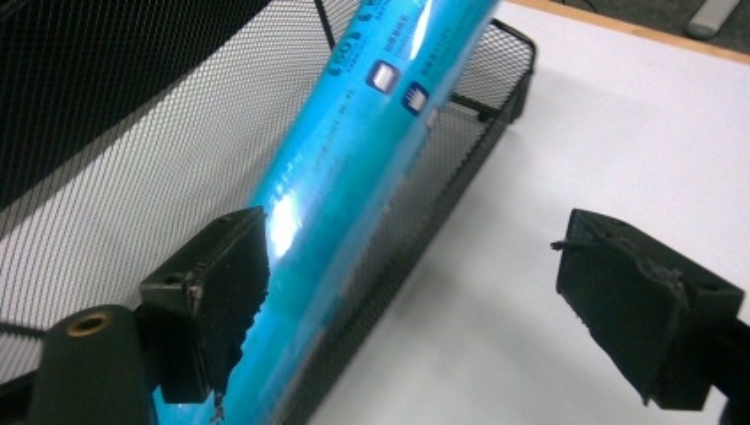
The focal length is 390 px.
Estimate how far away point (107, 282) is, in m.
0.277
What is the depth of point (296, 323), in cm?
16.0
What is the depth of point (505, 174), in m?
0.263
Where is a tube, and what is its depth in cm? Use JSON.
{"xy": [354, 177], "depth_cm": 16.1}
